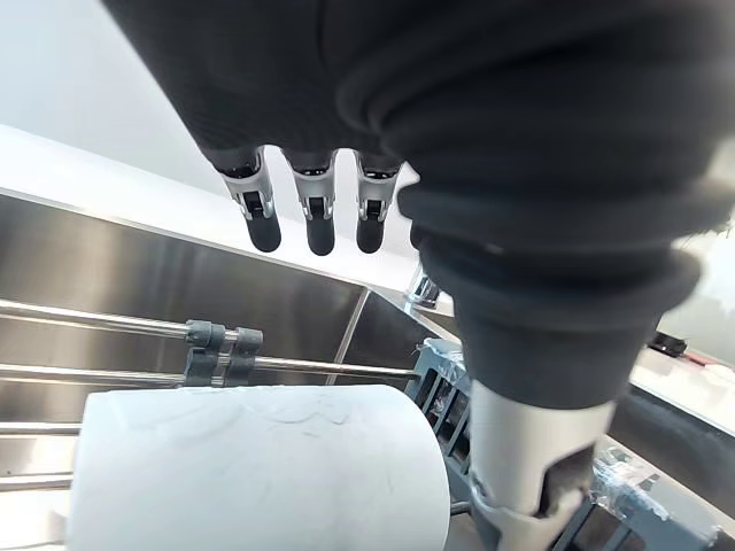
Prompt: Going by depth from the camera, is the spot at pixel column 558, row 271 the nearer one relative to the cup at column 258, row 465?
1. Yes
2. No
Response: 1

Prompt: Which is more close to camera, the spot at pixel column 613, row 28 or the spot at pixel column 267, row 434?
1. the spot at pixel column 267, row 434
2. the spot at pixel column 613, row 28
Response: 2

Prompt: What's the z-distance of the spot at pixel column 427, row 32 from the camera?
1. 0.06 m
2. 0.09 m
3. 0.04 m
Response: 3

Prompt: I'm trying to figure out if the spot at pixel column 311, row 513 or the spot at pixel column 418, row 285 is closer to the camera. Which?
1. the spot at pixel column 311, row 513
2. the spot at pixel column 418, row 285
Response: 1

